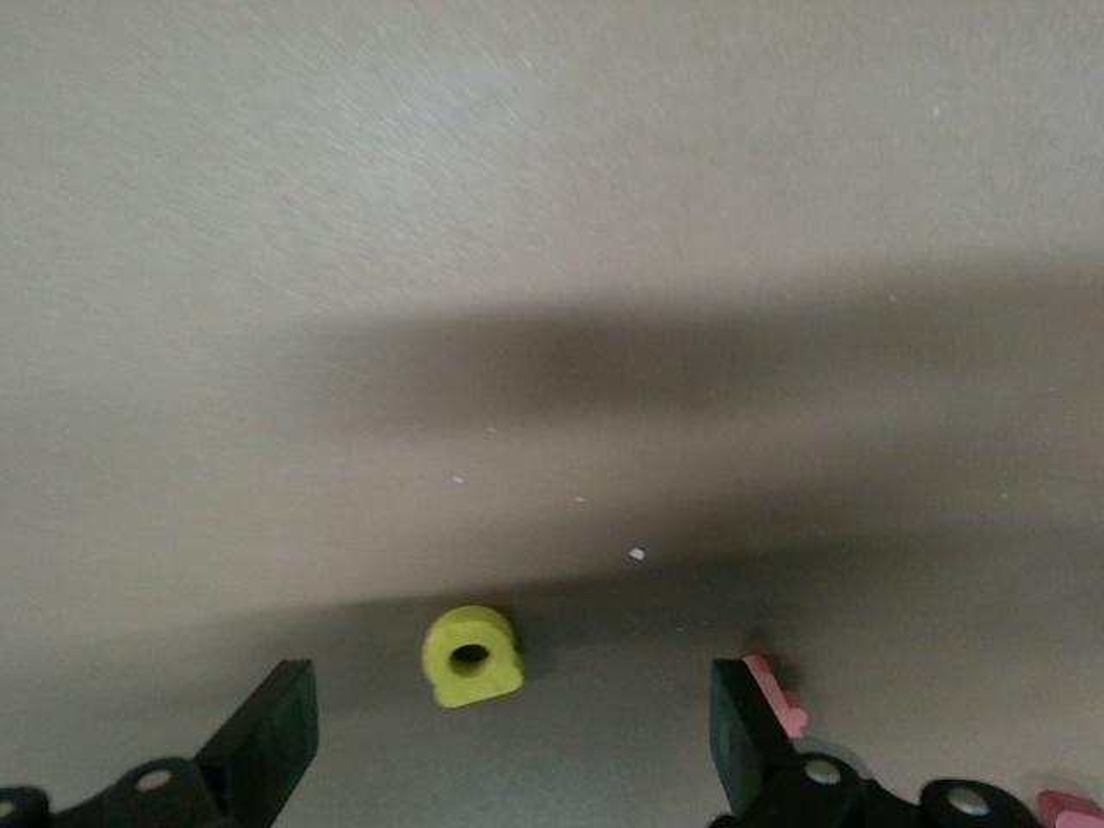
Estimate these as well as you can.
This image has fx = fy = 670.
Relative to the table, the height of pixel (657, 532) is 0.0 inches.
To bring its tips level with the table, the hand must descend 0.9 inches.
